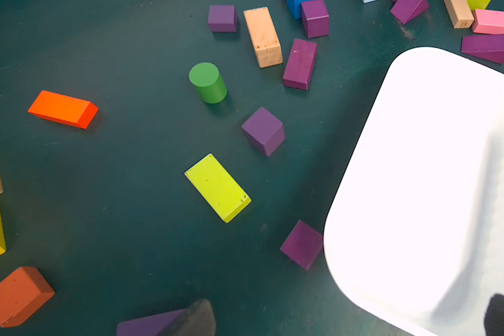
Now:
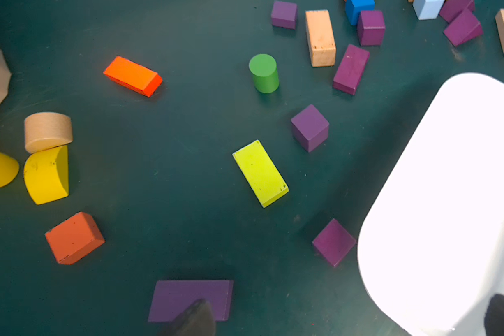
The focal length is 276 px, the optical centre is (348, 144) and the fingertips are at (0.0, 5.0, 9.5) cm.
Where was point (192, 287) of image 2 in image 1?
[157, 321]
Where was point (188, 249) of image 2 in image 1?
[150, 282]
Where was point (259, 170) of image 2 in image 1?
[216, 185]
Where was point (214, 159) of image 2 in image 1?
[166, 182]
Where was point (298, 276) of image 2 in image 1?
[272, 287]
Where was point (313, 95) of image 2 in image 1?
[264, 97]
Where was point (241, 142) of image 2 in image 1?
[193, 159]
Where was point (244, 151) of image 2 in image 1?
[197, 167]
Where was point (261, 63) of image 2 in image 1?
[202, 72]
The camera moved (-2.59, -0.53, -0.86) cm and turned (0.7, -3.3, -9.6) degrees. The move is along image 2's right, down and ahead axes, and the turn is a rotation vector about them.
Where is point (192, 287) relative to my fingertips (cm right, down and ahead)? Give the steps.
In image 1: (157, 321)
Lens distortion: small
Corrected for the turn = (157, 321) rotated by (-0.7, 3.3, 9.6) degrees = (153, 287)
Disparity in x = 153 - 192 = -39 px
Pixels from centre = 153 - 348 = -195 px
Depth = (focal length * move right - pixels from centre * move ahead) / disparity = (276 * (-2.59) - (-195) * (-0.86)) / (-39) = (-714.84 - 167.7) / (-39) = -882.54 / (-39) = 22.6 cm
Right of the camera ~ -12.8 cm
Down from the camera ~ 10.9 cm
From the fingertips = (right, down, depth) - fingertips = (-12.8, 10.9, 22.6) - (0.0, 5.0, 9.5) = (-12.8, 5.9, 13.1) cm
Between the fingers? no
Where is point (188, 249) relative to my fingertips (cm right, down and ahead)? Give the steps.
In image 1: (150, 282)
Lens distortion: small
Corrected for the turn = (150, 282) rotated by (-0.7, 3.3, 9.6) degrees = (153, 248)
Disparity in x = 153 - 188 = -35 px
Pixels from centre = 153 - 348 = -195 px
Depth = (focal length * move right - pixels from centre * move ahead) / disparity = (276 * (-2.59) - (-195) * (-0.86)) / (-35) = (-714.84 - 167.7) / (-35) = -882.54 / (-35) = 25.2 cm
Right of the camera ~ -14.5 cm
Down from the camera ~ 8.9 cm
From the fingertips = (right, down, depth) - fingertips = (-14.5, 8.9, 25.2) - (0.0, 5.0, 9.5) = (-14.5, 3.9, 15.7) cm
Between the fingers? no
